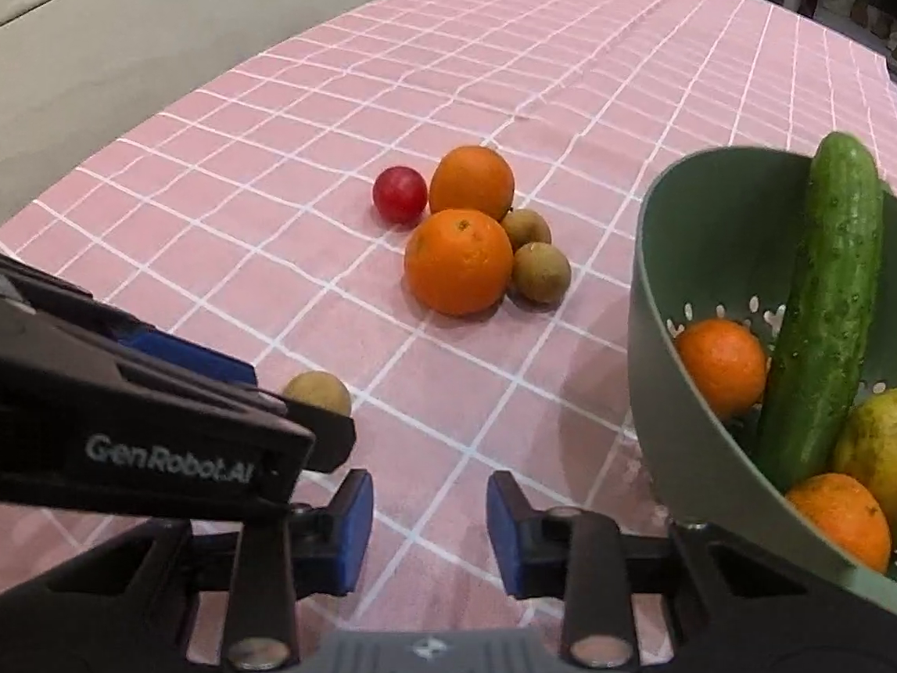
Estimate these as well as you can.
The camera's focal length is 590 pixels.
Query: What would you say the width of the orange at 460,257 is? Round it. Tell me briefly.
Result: The real-world width of the orange at 460,257 is close to 4 centimetres.
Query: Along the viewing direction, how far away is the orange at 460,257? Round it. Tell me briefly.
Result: The orange at 460,257 appears at a camera distance of 23 centimetres.
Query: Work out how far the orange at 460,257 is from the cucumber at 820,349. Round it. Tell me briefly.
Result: The distance from the orange at 460,257 to the cucumber at 820,349 is 14 centimetres.
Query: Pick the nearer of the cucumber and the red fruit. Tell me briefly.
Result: Of the cucumber and the red fruit, the shallower in depth is the cucumber.
